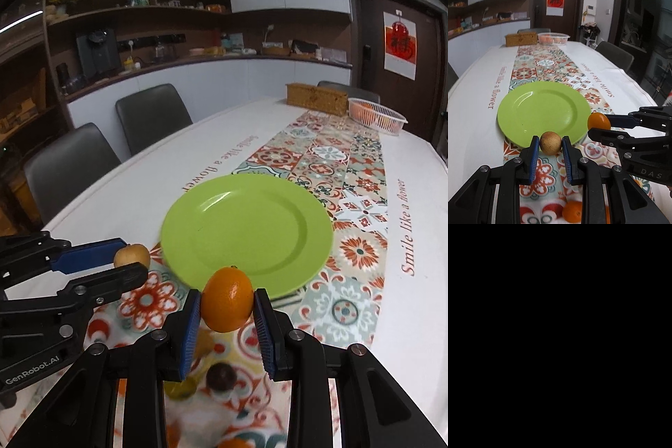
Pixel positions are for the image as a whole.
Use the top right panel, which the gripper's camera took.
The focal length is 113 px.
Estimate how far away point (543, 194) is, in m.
0.147
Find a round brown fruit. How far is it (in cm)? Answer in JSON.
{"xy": [550, 146], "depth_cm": 11.2}
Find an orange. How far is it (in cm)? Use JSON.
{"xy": [598, 122], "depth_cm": 13.7}
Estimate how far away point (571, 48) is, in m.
0.741
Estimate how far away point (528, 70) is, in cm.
43.7
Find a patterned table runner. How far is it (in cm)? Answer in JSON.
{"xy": [549, 68], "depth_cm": 45.3}
